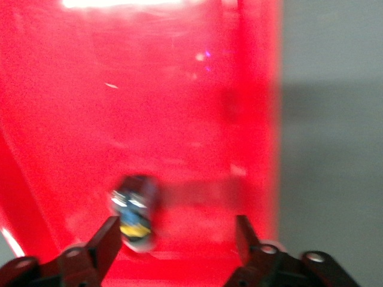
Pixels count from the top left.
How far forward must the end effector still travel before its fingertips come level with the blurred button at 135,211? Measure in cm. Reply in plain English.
The approach-axis offset between the TCP and the blurred button at 135,211 is 4.2 cm.
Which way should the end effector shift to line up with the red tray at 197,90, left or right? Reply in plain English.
The side of the gripper that the red tray at 197,90 is on is the right.
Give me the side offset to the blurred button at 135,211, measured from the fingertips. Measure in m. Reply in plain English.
The lateral shift required before the jaws line up with the blurred button at 135,211 is 0.041 m left.
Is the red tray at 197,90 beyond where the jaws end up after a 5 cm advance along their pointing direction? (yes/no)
no
